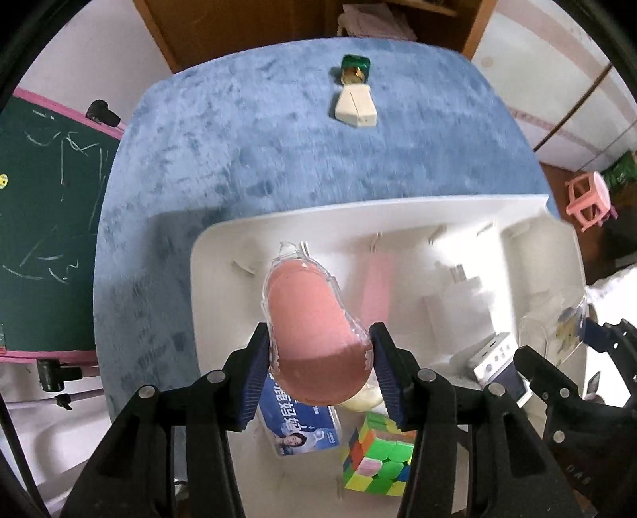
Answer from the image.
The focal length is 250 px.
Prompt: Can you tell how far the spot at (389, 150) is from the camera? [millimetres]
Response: 238 mm, roughly.

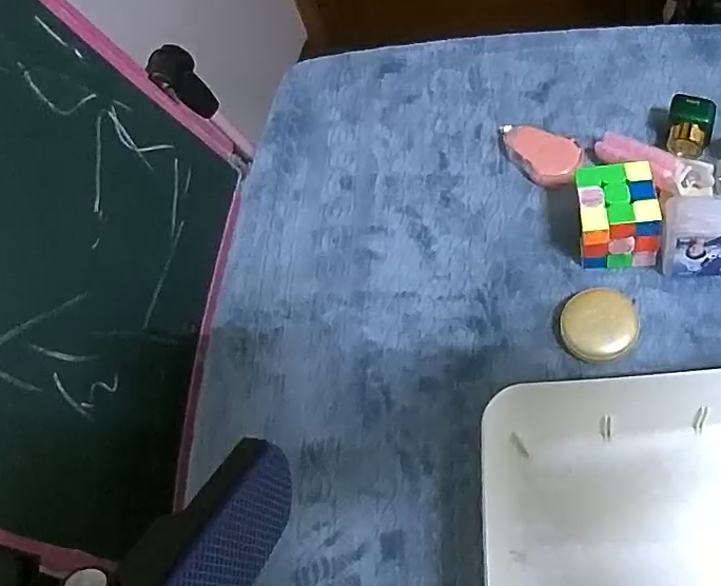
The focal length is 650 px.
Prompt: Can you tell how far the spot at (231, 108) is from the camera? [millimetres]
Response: 1349 mm, roughly.

